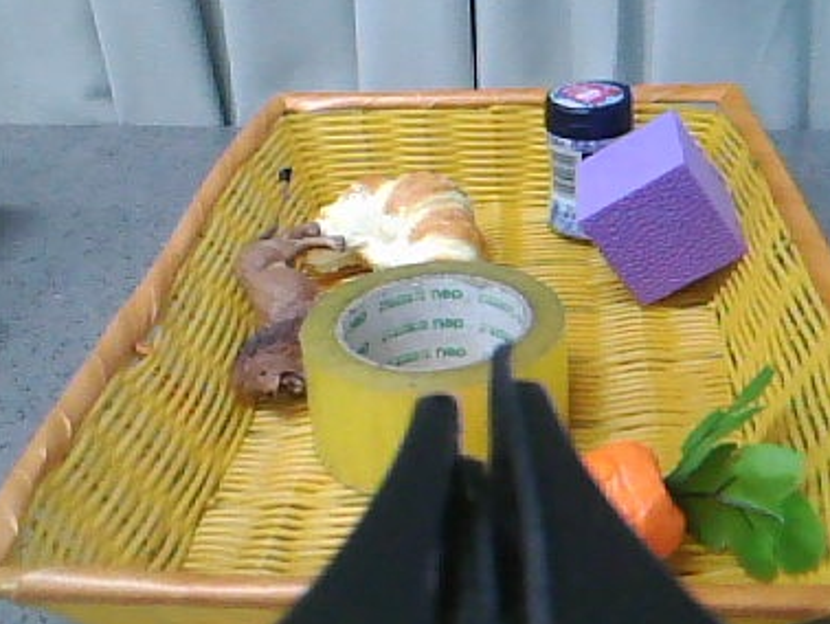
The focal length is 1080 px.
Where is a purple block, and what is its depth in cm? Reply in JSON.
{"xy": [662, 209], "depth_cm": 51.1}
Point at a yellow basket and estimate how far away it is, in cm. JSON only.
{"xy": [99, 403], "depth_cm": 39.7}
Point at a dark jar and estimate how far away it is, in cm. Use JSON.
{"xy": [578, 150], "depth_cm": 57.8}
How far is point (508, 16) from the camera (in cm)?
75.8
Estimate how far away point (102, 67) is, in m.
0.821
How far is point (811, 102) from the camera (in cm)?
78.3
